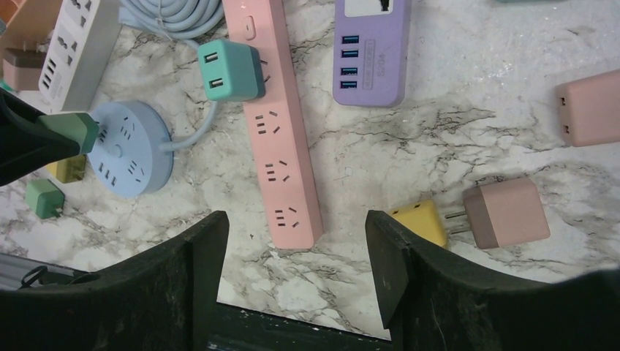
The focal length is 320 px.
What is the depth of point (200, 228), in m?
0.116
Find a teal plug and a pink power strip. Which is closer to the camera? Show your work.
Teal plug: at (229, 58), depth ≈ 22.2 cm
Pink power strip: at (254, 17), depth ≈ 25.3 cm
Compare the depths: 22.2 < 25.3
Closer to the camera: teal plug
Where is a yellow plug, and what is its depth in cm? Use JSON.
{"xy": [65, 170], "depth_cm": 40.7}
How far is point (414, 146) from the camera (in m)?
0.253
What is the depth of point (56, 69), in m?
0.360
